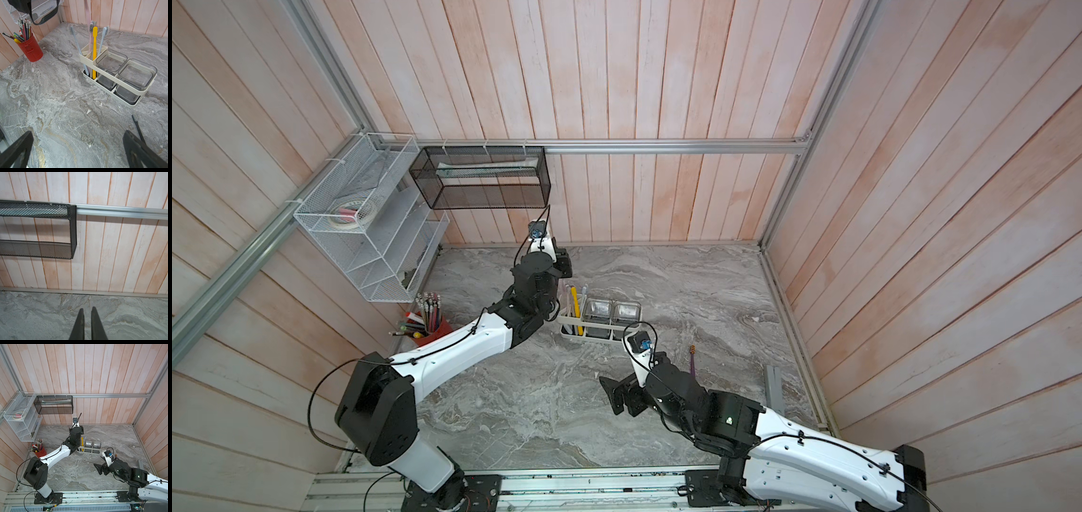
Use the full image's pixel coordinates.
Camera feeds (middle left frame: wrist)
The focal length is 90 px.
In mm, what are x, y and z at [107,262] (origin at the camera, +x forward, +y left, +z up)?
(430, -111, -30)

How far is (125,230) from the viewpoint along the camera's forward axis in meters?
0.367

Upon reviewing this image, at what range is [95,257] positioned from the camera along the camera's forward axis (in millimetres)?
425

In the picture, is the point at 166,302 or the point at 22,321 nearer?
the point at 22,321

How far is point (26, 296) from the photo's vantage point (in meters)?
0.464

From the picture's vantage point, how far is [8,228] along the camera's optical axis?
394 millimetres

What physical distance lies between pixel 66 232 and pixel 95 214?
0.138m

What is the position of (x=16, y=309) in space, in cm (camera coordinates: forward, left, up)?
(40.7, 28.5, -21.5)

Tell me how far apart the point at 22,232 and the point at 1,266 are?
0.218m

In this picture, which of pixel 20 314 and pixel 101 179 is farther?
pixel 20 314

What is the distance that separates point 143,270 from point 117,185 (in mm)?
352

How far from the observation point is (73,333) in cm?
6.3

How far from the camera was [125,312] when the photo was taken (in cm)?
39.5

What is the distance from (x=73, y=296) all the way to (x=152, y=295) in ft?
1.337

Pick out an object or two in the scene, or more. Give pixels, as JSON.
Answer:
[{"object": "black mesh basket", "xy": [28, 247]}]

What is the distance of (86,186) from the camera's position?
0.311 m

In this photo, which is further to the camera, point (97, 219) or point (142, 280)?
point (142, 280)

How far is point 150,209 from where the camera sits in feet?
0.985
